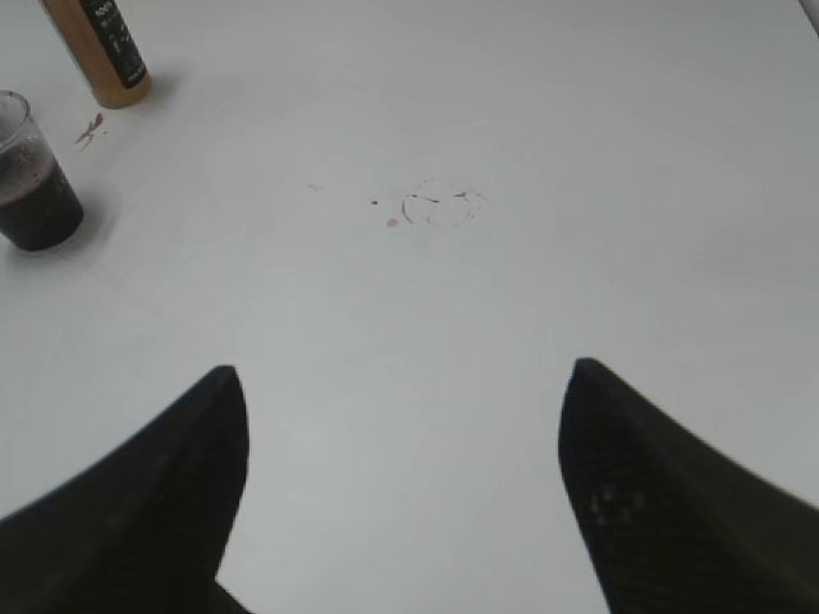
Estimate the straight-line distance from the gripper tips to the cup at (32,173).
approx. 39.0 centimeters
